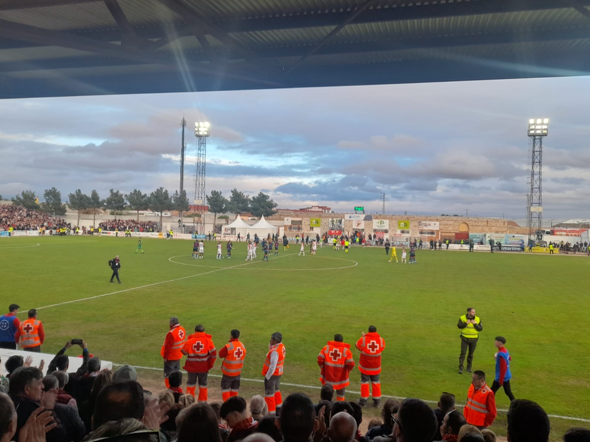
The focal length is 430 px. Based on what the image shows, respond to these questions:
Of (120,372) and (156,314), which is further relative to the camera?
(156,314)

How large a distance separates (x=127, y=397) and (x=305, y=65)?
4.95 m

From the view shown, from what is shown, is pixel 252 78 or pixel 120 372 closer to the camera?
pixel 120 372

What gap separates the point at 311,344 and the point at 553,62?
926 cm

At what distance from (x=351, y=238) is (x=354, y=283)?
4455 centimetres

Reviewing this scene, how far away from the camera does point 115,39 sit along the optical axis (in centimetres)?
551

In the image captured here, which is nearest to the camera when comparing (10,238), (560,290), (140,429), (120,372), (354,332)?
(140,429)

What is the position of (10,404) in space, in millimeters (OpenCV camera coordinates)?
(-1655, 1068, 2495)

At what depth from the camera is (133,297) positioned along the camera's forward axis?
18.3 m

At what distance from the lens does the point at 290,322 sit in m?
14.6

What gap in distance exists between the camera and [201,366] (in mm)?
8518

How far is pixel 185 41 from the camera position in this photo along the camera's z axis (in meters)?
5.69

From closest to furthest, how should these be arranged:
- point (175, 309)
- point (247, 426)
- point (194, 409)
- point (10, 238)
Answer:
point (194, 409)
point (247, 426)
point (175, 309)
point (10, 238)

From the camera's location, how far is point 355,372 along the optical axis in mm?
10803

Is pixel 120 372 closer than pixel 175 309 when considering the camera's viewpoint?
Yes

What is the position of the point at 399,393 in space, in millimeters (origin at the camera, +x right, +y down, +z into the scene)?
(2192, 3618, 9006)

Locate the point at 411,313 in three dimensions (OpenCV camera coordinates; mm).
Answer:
(4453, 3570, 16455)

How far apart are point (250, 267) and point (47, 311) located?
53.5 feet

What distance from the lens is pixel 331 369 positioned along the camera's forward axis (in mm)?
8162

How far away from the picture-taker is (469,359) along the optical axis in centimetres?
1059

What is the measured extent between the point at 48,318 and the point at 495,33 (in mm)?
15255

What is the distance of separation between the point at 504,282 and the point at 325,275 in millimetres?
10733

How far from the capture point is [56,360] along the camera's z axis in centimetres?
632
